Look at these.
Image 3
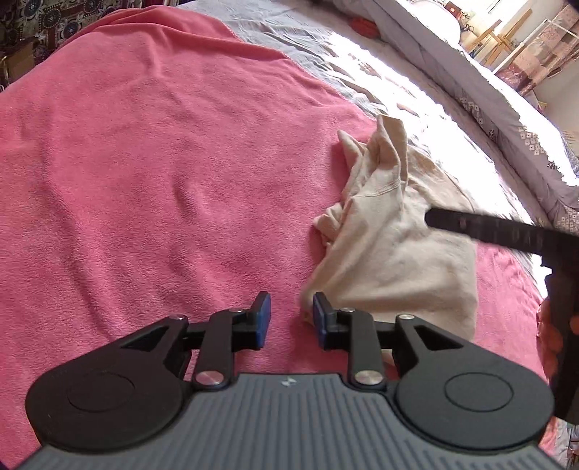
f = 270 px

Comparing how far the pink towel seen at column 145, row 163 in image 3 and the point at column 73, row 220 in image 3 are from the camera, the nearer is the point at column 73, row 220 in image 3.
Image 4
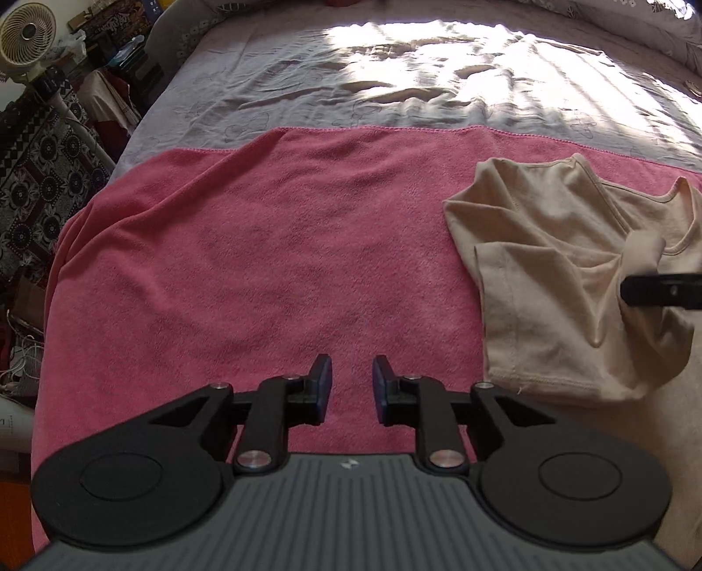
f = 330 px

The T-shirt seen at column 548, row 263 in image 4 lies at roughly 0.175m from the camera.
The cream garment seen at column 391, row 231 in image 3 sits 0.206m from the camera.
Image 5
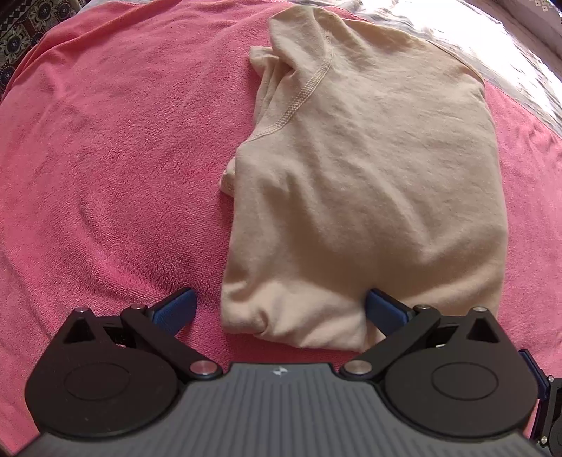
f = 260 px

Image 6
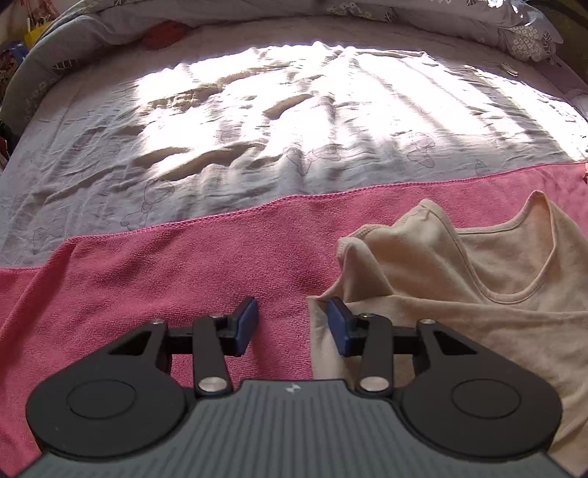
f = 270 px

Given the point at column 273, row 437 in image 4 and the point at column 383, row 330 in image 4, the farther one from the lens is the point at column 383, row 330 in image 4.
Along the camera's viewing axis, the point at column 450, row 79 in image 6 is 0.376m out.
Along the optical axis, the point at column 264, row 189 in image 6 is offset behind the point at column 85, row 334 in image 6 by 0.073m.
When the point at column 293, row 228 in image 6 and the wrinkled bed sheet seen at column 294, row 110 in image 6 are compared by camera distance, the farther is the wrinkled bed sheet seen at column 294, row 110 in image 6.
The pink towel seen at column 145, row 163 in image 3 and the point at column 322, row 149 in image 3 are 0.170m apart.
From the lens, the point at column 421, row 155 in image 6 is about 0.251m away.
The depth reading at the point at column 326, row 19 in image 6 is 0.493m.
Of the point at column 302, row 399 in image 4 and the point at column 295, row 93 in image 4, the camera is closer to the point at column 302, row 399 in image 4.
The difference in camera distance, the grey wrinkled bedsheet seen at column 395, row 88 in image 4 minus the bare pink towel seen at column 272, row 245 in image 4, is 0.079m.
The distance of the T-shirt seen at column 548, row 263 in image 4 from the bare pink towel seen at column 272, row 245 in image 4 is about 0.188m.
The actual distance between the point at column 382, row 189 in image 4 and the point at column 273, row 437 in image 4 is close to 0.215m.
